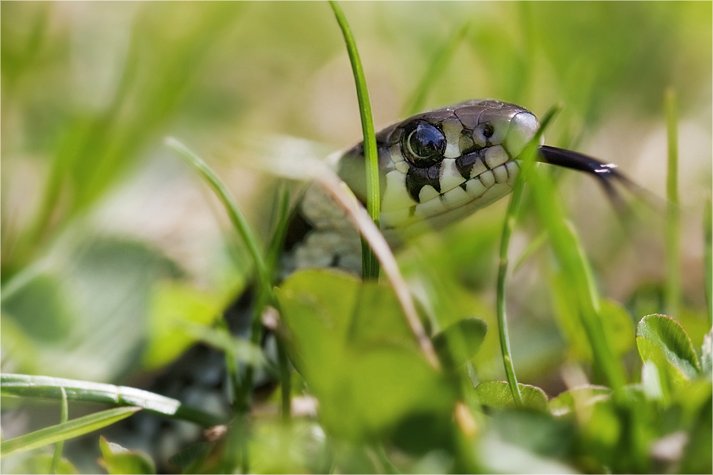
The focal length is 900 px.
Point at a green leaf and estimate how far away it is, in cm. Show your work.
Pixel: (357, 354)
Edge pixels: (292, 275), (445, 416)
Size in pixels = √((445 - 292)² + (416 - 275)²) = 208 px
Real size ≈ 1.9 cm
Depth = focal length · real size / size in pixels = 900 · 1.9 / 208 = 8.2 cm
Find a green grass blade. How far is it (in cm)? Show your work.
Pixel: (504, 262)
Edge pixels: (515, 403), (552, 108)
Size in pixels = √((552 - 515)² + (403 - 108)²) = 297 px
Real size ≈ 2.9 cm
Depth = focal length · real size / size in pixels = 900 · 2.9 / 297 = 8.8 cm
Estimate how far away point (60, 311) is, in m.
0.130
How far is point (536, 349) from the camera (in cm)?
11.9
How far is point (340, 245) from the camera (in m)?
0.120
